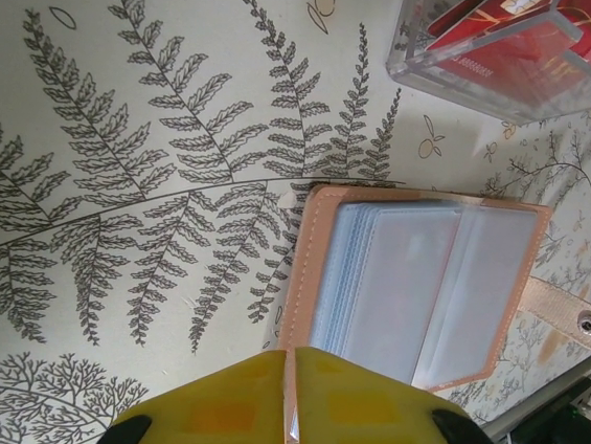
Q: Estimate the distance from the camera to the spot at pixel [68, 171]. Tell me briefly.
A: Roughly 3.5 in from the viewpoint.
Q: Check the photo: how much farther is the spot at pixel [530, 84] than the spot at pixel [111, 73]? Tell me briefly.
A: by 2.7 in
Q: how far away is the spot at pixel [113, 161] from the camera in this shot
Tell me briefly.
A: Roughly 3.7 in from the viewpoint.
Q: What depth does the camera see the spot at pixel [121, 85] at? Tell me briefly.
A: Close to 3.5 in.
Q: Seen from the camera, which is farther off, the spot at pixel [202, 236] or the spot at pixel [110, 65]? Answer in a sentence.
A: The spot at pixel [202, 236] is further away.
